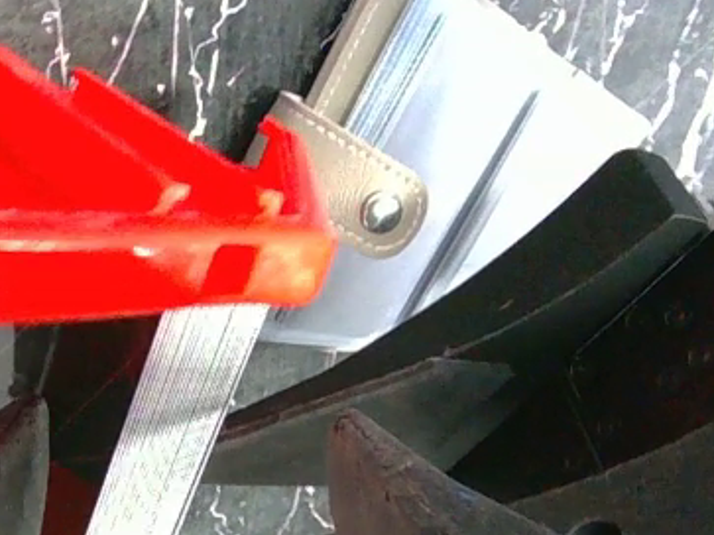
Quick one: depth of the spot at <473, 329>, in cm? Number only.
19
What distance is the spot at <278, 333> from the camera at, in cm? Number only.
24
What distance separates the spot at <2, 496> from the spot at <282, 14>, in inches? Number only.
5
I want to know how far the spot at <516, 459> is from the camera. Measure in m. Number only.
0.21
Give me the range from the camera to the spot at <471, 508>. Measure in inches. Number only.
4
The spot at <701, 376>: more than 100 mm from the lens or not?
Yes.
